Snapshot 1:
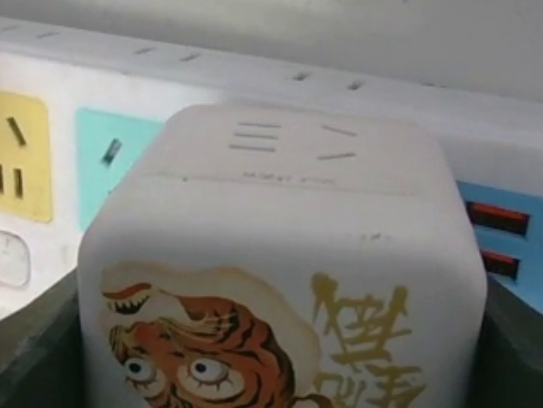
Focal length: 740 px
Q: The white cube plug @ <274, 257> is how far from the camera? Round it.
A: About 10 centimetres
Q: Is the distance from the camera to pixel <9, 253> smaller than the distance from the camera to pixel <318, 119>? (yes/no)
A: No
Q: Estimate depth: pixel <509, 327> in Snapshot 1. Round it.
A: About 10 centimetres
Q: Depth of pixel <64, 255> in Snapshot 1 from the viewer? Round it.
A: About 20 centimetres
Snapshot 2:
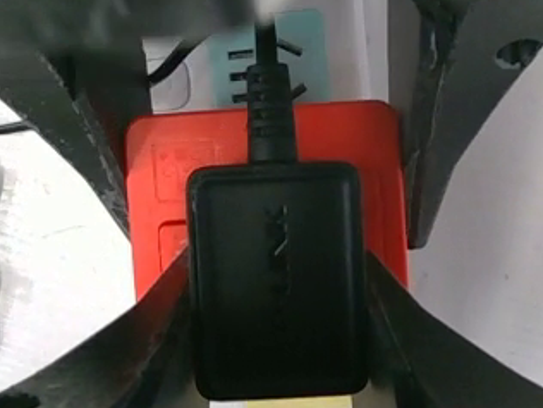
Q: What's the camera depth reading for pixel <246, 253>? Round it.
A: About 11 centimetres
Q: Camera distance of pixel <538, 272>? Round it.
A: About 24 centimetres
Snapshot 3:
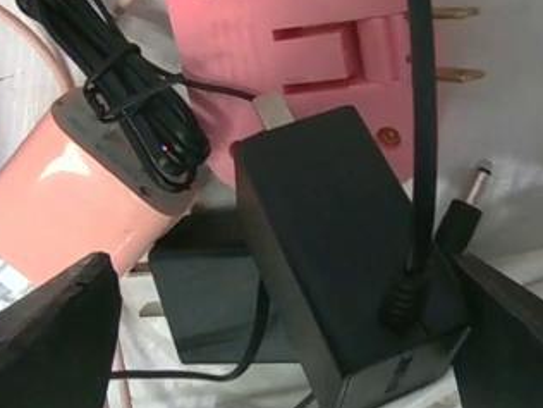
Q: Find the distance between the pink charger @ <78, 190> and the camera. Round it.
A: About 18 centimetres
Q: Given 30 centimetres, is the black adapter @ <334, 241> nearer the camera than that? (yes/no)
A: Yes
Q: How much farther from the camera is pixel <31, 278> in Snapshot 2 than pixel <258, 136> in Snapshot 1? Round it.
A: 13 centimetres
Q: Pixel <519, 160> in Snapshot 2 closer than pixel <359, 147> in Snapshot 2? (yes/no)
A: No
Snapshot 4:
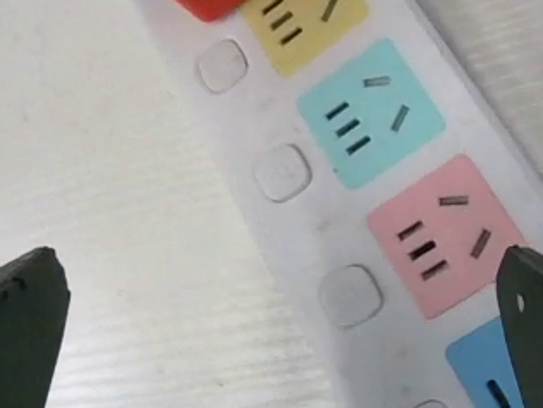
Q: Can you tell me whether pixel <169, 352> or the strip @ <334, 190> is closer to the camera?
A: The strip @ <334, 190>
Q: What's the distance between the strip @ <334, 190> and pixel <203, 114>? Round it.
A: About 5 centimetres
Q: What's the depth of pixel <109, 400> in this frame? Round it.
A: About 27 centimetres
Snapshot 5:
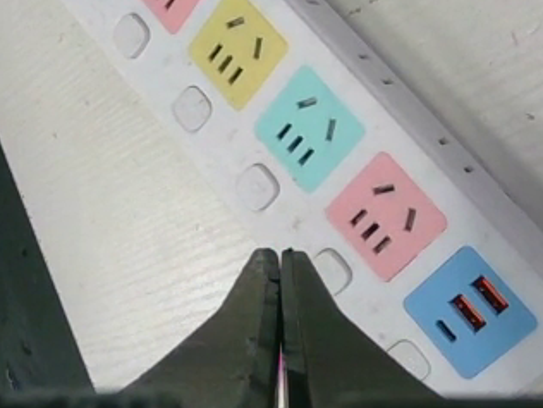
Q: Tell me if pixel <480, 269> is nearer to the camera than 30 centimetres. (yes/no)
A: Yes
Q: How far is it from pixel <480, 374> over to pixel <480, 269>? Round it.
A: About 4 centimetres
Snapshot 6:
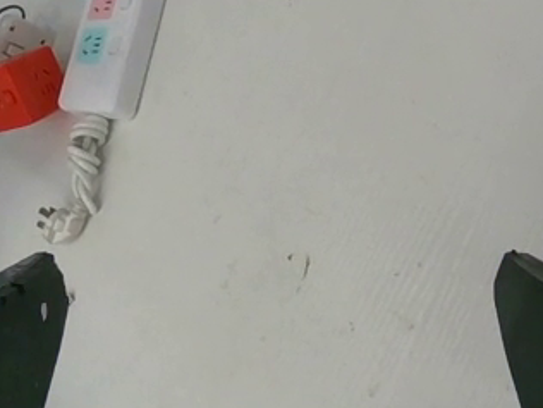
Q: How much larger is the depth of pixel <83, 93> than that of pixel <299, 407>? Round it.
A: About 16 centimetres
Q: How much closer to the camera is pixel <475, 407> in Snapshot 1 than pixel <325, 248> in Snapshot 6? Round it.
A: 40 centimetres
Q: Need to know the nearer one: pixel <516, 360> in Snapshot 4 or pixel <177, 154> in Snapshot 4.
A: Pixel <516, 360> in Snapshot 4
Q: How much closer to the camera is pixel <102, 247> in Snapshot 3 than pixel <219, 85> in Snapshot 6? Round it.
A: 42 centimetres
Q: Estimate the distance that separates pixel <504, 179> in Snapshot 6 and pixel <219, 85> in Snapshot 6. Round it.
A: About 25 centimetres
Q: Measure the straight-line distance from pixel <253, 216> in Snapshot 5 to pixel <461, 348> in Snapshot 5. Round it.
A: About 9 centimetres
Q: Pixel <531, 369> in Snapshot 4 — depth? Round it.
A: About 13 centimetres
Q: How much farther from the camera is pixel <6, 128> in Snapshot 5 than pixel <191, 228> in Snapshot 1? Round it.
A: 30 centimetres
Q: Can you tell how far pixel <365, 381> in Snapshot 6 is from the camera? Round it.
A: About 48 centimetres
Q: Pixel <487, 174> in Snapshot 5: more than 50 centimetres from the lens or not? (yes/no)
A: No
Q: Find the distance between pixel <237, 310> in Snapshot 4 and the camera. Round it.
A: About 25 centimetres
